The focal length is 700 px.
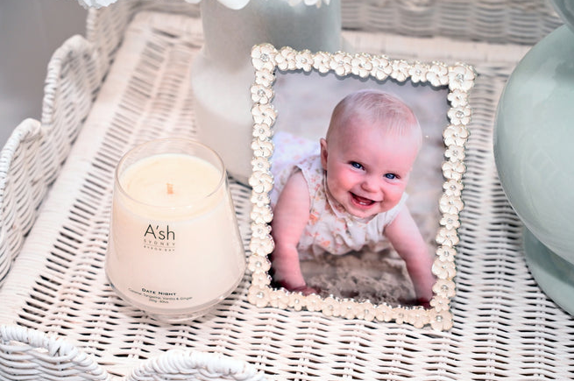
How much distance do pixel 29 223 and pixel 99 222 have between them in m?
0.06

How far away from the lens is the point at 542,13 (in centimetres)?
82

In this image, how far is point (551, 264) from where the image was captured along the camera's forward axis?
617mm

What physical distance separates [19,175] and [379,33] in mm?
452

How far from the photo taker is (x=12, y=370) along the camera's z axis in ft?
1.79

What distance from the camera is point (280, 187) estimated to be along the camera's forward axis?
0.59 meters

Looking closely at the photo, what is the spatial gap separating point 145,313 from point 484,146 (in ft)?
1.30

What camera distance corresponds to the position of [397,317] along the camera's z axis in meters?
0.59

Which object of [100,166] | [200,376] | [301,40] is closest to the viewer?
[200,376]

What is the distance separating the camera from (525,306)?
24.2 inches

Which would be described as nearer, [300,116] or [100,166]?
[300,116]

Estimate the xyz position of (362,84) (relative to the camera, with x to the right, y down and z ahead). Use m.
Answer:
(0.06, -0.08, 0.56)

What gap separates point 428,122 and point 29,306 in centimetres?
37

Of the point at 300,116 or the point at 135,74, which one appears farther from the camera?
the point at 135,74

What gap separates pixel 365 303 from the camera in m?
0.59

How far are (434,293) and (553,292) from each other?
115mm

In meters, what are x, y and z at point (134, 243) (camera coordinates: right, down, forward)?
(-0.12, 0.04, 0.54)

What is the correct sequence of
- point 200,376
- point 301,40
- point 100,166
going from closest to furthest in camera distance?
1. point 200,376
2. point 301,40
3. point 100,166

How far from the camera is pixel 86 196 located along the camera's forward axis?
0.70 m

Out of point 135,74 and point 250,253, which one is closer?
point 250,253

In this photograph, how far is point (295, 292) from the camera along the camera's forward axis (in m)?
0.60

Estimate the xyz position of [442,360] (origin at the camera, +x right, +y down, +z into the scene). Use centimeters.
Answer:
(13, 14, 57)

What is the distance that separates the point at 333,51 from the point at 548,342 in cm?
32
